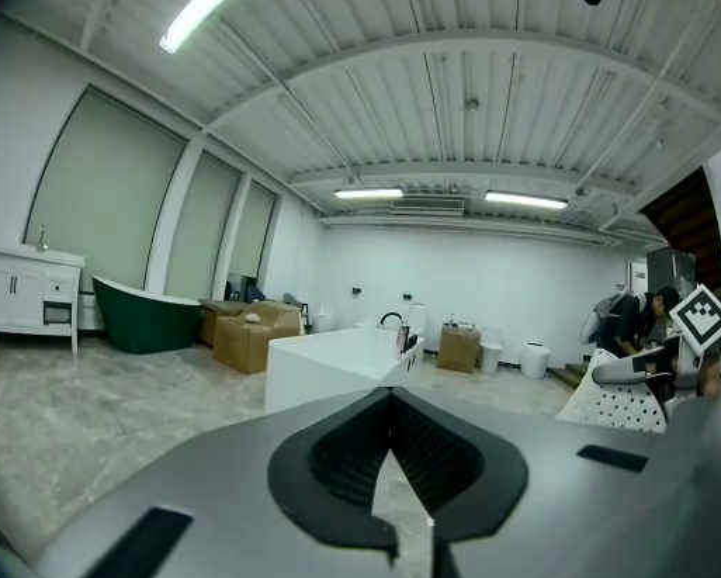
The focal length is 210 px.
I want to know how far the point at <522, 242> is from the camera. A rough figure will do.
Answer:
Approx. 333 cm.
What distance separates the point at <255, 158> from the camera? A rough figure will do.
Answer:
Approx. 292 cm.
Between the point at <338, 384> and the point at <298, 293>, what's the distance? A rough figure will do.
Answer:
Approx. 375 cm.
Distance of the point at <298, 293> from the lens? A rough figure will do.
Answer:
Approx. 452 cm.
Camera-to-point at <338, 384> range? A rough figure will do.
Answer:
Approx. 99 cm.
